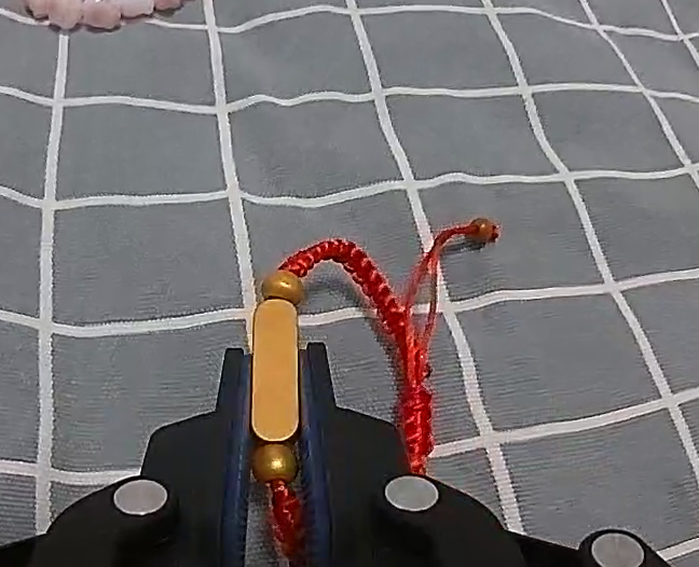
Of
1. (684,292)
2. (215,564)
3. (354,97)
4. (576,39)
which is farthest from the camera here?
(576,39)

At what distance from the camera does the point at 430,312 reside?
0.534 ft

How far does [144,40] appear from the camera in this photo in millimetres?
195

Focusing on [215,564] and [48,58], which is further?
[48,58]

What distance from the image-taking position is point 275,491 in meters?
0.112

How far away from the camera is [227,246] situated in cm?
16.3

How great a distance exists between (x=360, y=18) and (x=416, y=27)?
19 millimetres

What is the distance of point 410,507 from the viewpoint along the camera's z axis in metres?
0.077

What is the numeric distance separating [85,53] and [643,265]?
18.0 cm

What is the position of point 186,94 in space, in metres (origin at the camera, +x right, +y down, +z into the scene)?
(-0.048, -0.056, 0.187)

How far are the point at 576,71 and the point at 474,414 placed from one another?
133 millimetres

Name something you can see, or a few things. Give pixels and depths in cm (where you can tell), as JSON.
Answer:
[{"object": "red cord bracelet", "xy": [276, 386]}, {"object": "bed", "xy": [167, 132], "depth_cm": 17.9}]

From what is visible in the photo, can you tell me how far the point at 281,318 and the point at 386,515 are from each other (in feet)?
0.188

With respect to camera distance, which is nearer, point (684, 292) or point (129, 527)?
point (129, 527)

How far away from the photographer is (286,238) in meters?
0.167

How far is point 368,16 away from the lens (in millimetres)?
212

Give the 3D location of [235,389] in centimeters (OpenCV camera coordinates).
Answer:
(-1.9, 1.8, 10.8)

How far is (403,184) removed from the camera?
182mm
